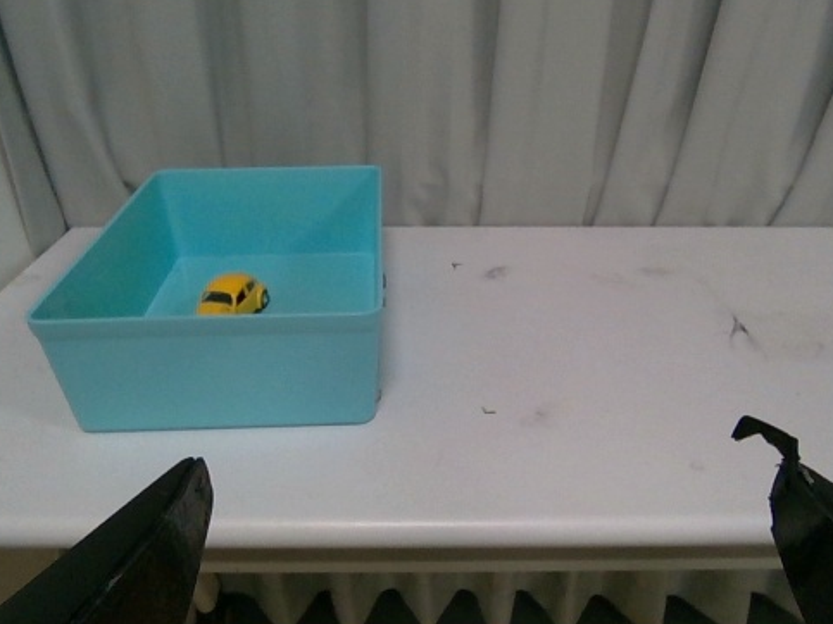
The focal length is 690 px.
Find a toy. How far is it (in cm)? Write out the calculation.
Pixel: (233, 292)
Opposite edges: (202, 293), (268, 293)
Span in the image = 268 - 202 = 66 px
Physical span ≈ 5.7 cm
Depth = focal length × physical span / span in the image = 690 × 5.7 / 66 = 59.6 cm
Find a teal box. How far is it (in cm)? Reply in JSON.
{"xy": [142, 295], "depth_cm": 63.1}
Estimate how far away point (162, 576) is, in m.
0.09
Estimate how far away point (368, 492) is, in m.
0.45
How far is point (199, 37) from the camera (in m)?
0.65
